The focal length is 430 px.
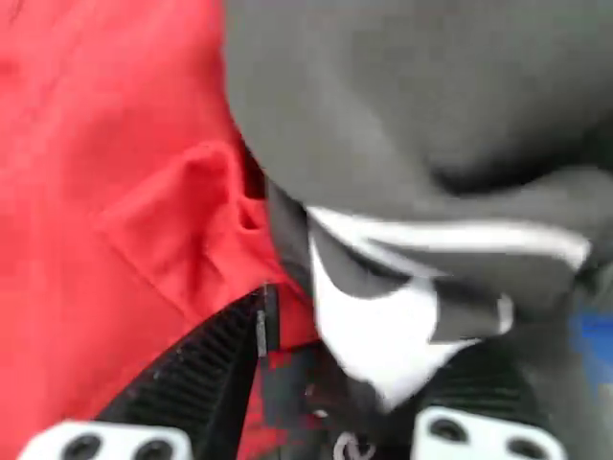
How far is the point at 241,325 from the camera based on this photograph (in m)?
0.11

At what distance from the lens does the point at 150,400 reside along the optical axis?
3.35 inches

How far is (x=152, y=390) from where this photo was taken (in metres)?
0.09

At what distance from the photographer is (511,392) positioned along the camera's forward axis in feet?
0.27

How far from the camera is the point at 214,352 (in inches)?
3.97

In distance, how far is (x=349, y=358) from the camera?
0.333 feet

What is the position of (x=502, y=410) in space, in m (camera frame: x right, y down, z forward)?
(0.038, 0.034, 0.080)

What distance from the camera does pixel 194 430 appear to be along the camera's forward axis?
0.262 ft

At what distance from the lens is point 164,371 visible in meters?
0.09

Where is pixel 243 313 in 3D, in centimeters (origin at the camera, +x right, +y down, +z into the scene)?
(-1.4, 2.3, 11.6)

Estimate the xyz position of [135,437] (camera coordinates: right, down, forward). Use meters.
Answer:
(-0.027, 0.035, 0.072)

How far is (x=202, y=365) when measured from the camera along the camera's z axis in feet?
0.32
